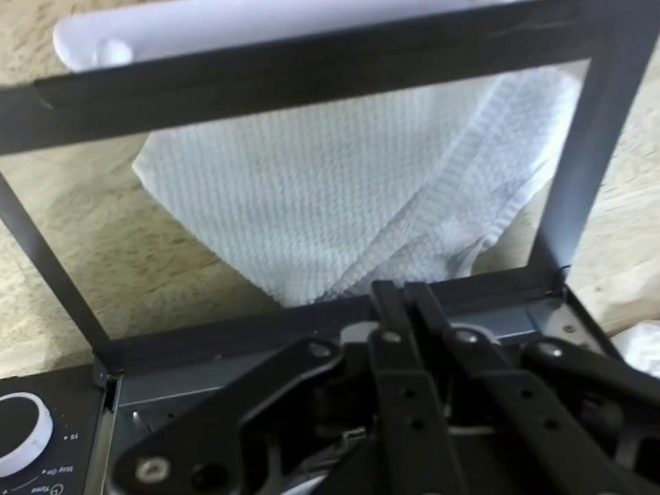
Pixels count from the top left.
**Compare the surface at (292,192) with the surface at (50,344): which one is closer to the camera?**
the surface at (292,192)

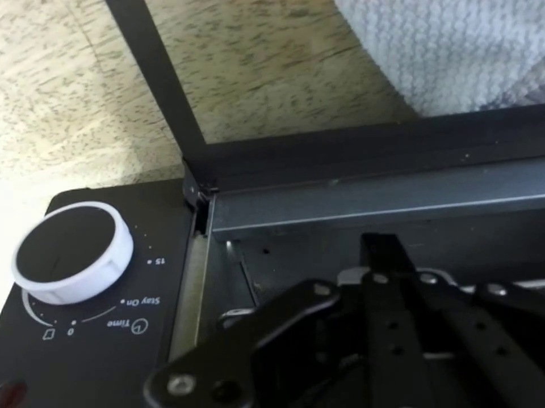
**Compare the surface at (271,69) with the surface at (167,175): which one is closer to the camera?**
the surface at (271,69)

